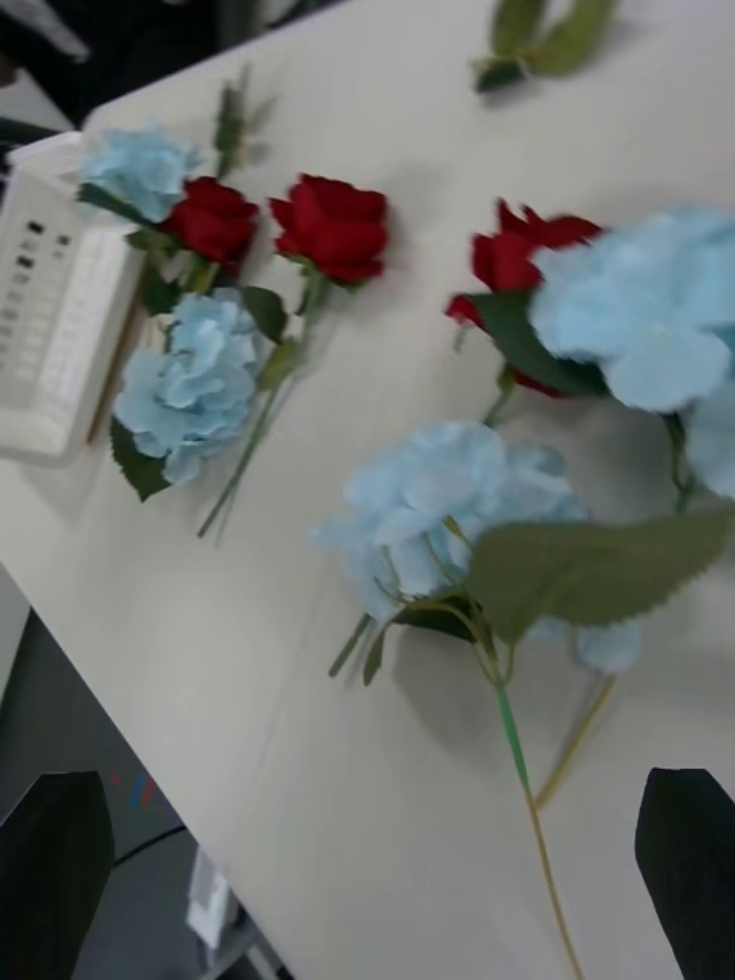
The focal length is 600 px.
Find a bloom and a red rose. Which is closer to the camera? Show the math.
Bloom: pixel (146, 172), depth ≈ 54.2 cm
Red rose: pixel (343, 233), depth ≈ 40.8 cm
Depths: 40.8 < 54.2
Closer: red rose
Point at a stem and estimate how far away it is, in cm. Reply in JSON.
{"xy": [573, 751], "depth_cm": 29.5}
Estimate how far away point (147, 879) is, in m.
1.743
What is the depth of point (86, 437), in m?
0.721
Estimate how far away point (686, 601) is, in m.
0.275
